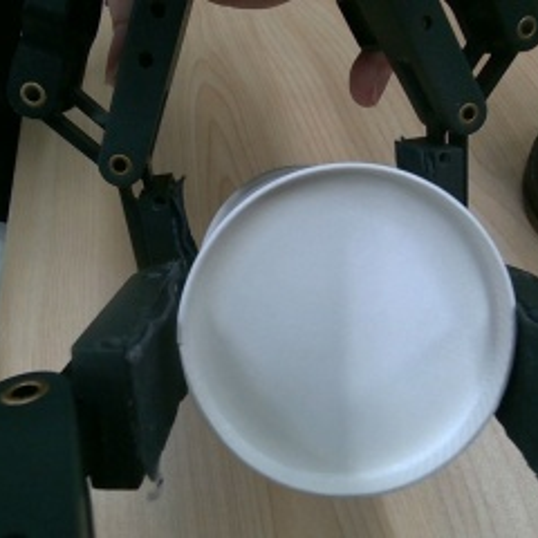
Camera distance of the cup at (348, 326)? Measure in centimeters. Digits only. 8.2
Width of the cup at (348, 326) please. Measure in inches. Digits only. 2.2
